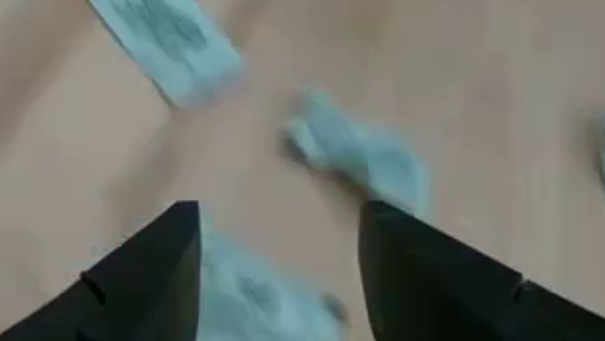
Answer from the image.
The packet seen at (263,322) — depth?
1) 179 millimeters
2) 326 millimeters
3) 595 millimeters
Answer:
1)
I want to know how far the surface at (598,168) is from the camera.
1) 130 millimeters
2) 283 millimeters
Answer:
2)
how far the packet seen at (263,322) from the surface at (143,241)
1) 263 millimeters
2) 161 millimeters
3) 98 millimeters
4) 431 millimeters
Answer:
3)
The surface at (0,174) closer than the surface at (492,85)?
1) No
2) Yes
Answer:
2)
